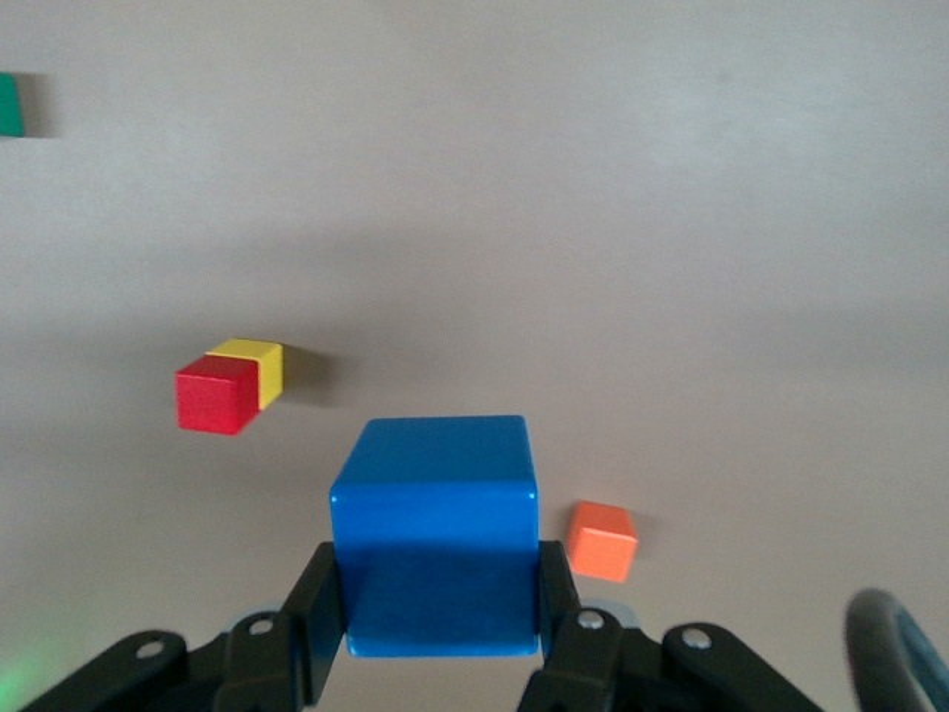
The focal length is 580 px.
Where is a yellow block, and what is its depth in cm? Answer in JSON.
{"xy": [269, 355], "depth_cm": 50.9}
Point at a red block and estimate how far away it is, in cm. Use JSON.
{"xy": [215, 389], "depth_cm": 44.1}
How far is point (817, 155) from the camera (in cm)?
45.7
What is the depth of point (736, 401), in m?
0.52
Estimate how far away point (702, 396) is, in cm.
52.5
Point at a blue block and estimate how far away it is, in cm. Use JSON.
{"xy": [433, 496], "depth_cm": 13.4}
